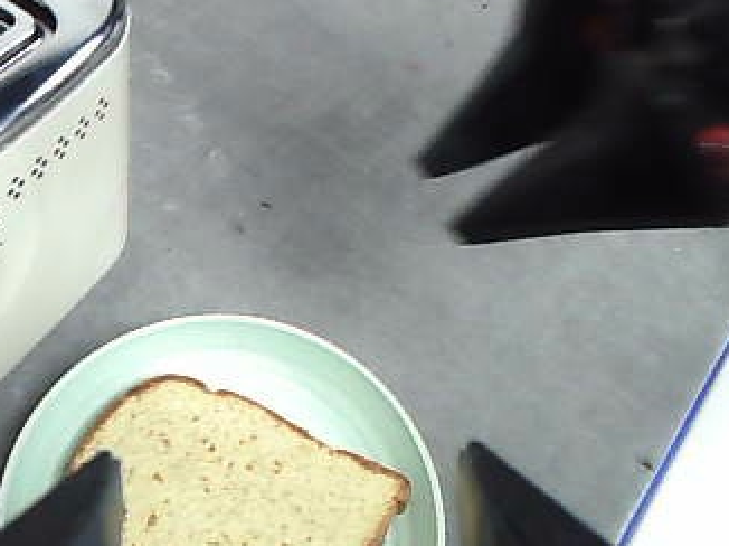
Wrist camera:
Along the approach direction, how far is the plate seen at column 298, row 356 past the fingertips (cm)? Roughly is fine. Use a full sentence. In the pointing direction, the distance still to close between the jaws and the plate seen at column 298, row 356 is 37cm.
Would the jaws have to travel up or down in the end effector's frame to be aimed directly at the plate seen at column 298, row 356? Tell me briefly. Move the gripper down.
